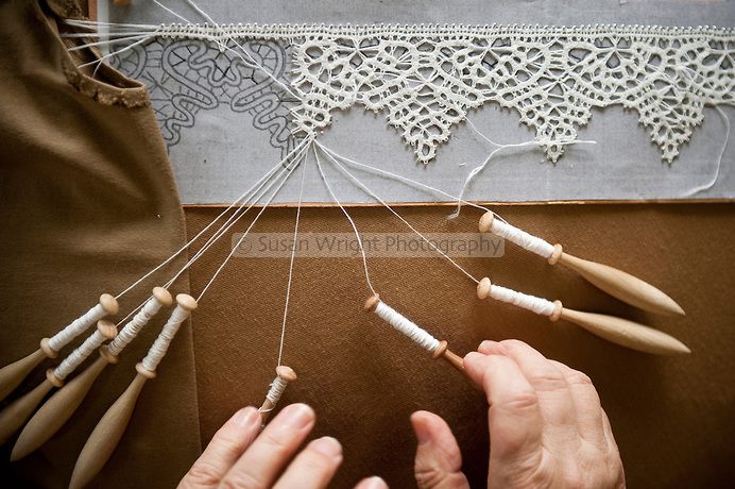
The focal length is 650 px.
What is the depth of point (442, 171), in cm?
31.9
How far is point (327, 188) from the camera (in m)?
0.317
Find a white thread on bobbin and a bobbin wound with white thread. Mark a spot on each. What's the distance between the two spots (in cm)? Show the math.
White thread on bobbin: at (169, 332), depth ~ 29.5 cm
Bobbin wound with white thread: at (587, 268), depth ~ 30.4 cm
Difference across the image ~ 19.4 cm
Depth difference = 30.4 - 29.5 = 0.9 cm
Total distance = sqrt(difference across the image**2 + depth difference**2) = sqrt(19.4**2 + 0.9**2) = 19.4 cm
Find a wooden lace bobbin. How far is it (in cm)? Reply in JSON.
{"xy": [598, 324], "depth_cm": 30.4}
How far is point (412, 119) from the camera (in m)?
0.320
